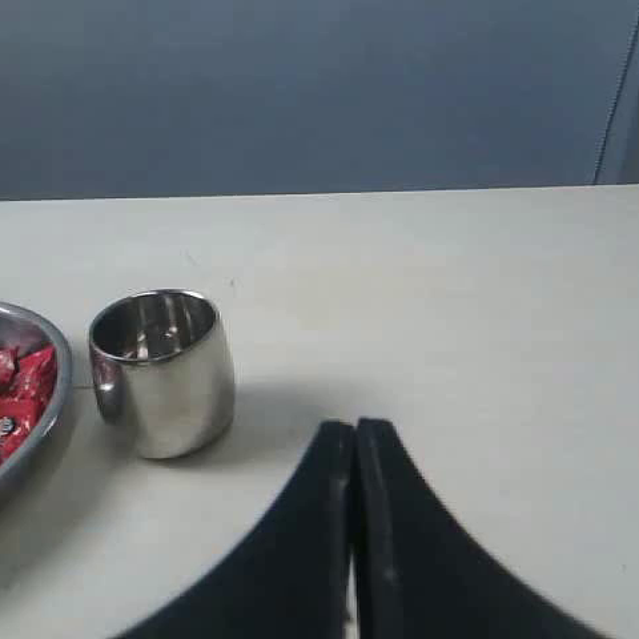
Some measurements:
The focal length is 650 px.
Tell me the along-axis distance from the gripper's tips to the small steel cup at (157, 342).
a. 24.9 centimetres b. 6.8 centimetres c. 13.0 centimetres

a. 24.9 centimetres

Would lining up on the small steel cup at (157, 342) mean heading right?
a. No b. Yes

a. No

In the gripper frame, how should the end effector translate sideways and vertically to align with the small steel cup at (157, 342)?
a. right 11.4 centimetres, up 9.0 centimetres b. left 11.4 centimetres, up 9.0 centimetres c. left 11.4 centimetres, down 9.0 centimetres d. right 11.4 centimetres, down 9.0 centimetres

c. left 11.4 centimetres, down 9.0 centimetres

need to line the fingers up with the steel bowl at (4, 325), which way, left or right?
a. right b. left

b. left

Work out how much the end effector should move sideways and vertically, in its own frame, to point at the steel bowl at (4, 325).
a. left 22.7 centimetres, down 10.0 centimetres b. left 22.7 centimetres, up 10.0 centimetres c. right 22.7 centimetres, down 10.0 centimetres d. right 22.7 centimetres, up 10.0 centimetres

a. left 22.7 centimetres, down 10.0 centimetres

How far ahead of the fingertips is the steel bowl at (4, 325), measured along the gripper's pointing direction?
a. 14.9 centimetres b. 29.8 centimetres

b. 29.8 centimetres

